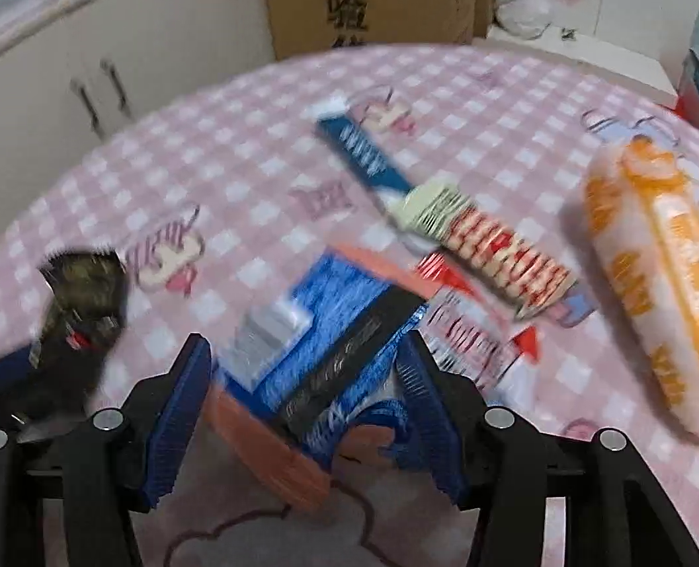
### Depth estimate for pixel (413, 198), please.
Approx. 17.1 cm.

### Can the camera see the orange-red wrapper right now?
Yes.

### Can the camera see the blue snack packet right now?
Yes.

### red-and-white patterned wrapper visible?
Yes.

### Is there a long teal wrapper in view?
Yes.

